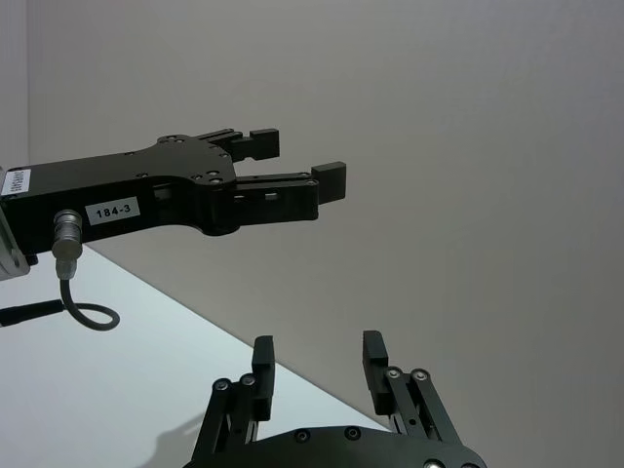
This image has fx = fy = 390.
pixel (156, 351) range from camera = 0.482 m
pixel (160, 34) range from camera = 0.493 m
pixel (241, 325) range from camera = 0.525 m
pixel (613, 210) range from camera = 0.299 m
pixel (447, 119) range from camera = 0.349 m
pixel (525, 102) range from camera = 0.316 m
